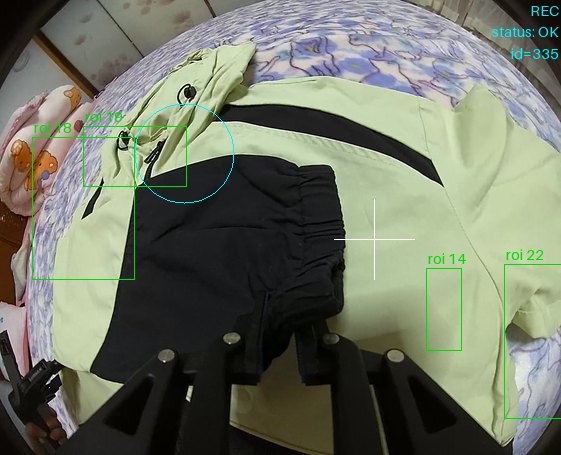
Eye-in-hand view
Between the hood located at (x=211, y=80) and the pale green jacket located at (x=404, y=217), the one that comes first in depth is the pale green jacket.
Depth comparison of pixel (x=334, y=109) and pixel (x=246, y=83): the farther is pixel (x=246, y=83).
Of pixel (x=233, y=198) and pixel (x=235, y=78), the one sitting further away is pixel (x=235, y=78).
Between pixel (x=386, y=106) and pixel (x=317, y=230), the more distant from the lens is pixel (x=386, y=106).
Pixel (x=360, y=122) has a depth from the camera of 6 inches.
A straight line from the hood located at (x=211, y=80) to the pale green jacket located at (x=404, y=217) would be 10 inches long.
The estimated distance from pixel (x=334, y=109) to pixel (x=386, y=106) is 2 inches.
